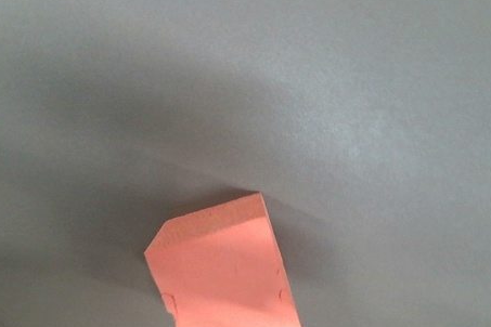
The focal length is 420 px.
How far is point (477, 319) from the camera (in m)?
0.264
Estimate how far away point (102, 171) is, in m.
0.250
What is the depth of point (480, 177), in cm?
24.6
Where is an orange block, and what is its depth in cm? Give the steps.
Pixel: (214, 260)
Opposite edges: (162, 299), (282, 262)
Apparent size = sqrt((282 - 162)^2 + (299 - 262)^2) = 126 px
Actual size ≈ 6.0 cm
Depth = focal length * actual size / apparent size = 420 * 6.0 / 126 = 20.0 cm
